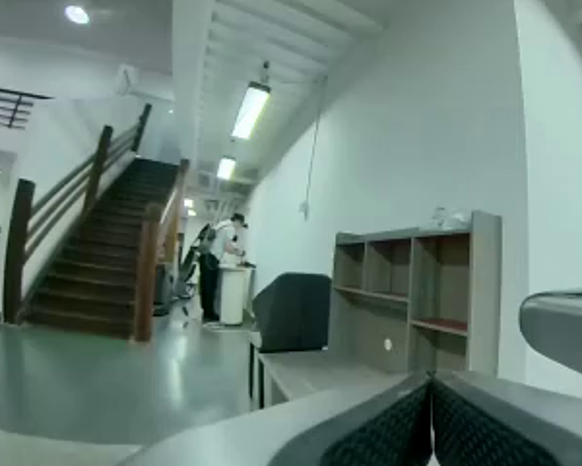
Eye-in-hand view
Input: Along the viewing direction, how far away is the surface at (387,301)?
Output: The surface at (387,301) sits about 1.18 m away.
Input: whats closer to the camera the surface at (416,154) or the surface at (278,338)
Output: That would be the surface at (416,154).
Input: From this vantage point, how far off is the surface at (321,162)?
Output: The depth is 2.24 m.
